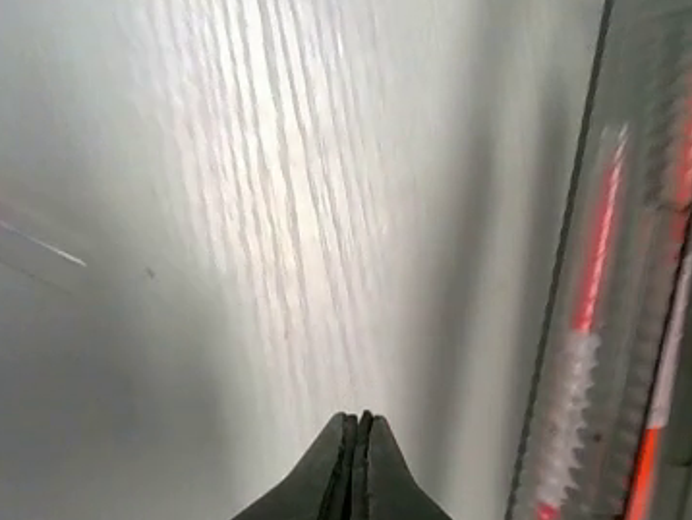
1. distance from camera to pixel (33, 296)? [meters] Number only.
0.225
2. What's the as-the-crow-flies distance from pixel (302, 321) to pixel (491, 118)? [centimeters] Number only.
9.1
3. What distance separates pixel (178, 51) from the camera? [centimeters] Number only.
22.8
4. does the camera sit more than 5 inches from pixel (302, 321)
Yes
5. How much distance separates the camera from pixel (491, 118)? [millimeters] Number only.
253
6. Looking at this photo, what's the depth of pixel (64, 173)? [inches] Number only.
8.8
